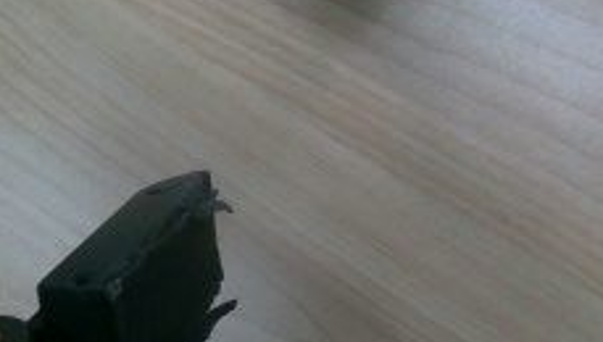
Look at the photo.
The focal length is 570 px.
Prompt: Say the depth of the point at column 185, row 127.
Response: Approximately 14.9 centimeters.

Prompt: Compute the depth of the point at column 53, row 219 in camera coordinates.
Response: Somewhere near 15.5 centimeters.

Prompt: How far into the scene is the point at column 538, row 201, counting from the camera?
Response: That's 14.3 centimeters.

